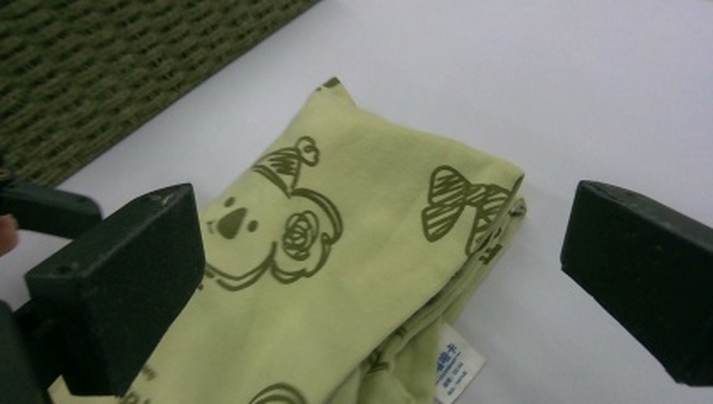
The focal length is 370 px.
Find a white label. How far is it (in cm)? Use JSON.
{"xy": [458, 369], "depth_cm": 14.5}
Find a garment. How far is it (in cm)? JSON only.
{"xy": [337, 253], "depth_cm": 15.2}
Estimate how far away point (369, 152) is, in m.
0.160
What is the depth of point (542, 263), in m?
0.164
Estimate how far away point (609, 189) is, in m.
0.082
